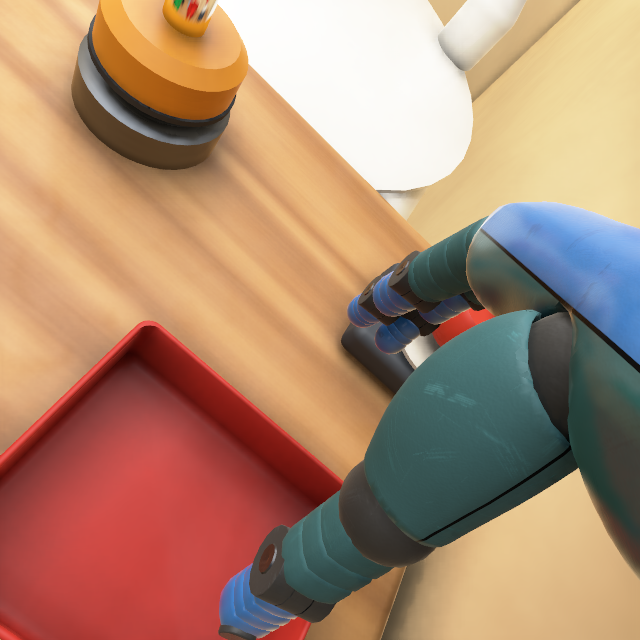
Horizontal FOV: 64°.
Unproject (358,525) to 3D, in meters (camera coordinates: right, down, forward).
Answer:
(0.008, 0.040, 0.099)

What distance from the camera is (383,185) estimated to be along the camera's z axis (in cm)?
48.6

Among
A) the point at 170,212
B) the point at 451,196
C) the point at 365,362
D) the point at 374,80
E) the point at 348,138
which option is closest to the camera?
the point at 170,212

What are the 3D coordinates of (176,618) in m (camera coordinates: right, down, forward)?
(-0.068, 0.141, 0.240)

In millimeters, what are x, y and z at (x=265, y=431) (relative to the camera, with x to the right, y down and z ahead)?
(-29, 59, 267)

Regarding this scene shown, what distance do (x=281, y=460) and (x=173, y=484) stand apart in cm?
5.8

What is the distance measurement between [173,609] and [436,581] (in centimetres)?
16.2

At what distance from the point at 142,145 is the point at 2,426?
18.4cm

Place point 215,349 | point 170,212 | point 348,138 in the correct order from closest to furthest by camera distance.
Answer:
point 215,349, point 170,212, point 348,138

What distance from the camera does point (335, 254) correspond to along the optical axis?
0.40 m

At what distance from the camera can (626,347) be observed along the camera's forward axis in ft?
0.21

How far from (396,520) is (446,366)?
31mm

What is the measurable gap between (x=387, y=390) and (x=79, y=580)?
0.22m

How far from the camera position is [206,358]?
1.002 ft

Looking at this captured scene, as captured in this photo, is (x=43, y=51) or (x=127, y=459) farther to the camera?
(x=43, y=51)

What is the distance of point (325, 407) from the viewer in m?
0.34

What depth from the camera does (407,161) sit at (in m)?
0.52

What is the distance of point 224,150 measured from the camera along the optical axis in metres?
0.38

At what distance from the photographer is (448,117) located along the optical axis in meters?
0.60

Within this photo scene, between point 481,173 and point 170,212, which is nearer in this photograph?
point 170,212

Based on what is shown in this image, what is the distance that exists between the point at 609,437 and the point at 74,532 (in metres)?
0.24

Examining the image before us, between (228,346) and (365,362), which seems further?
(365,362)

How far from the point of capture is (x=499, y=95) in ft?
5.60
